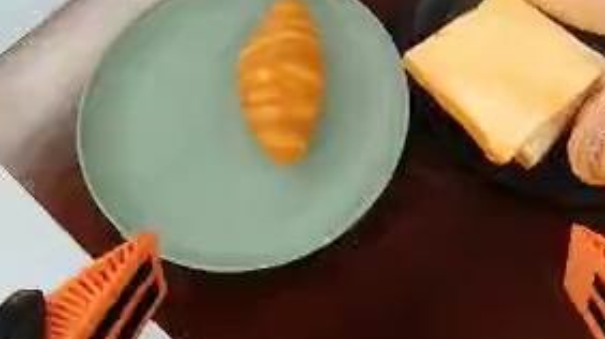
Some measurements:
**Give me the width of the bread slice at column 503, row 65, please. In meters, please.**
Around 0.116m, I'd say.

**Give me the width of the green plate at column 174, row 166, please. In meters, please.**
Around 0.252m, I'd say.

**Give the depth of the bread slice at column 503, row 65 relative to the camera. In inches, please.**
That's 15.4in.

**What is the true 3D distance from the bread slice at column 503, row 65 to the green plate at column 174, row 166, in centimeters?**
26.3cm or so.

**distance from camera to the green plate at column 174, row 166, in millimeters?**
Close to 396mm.

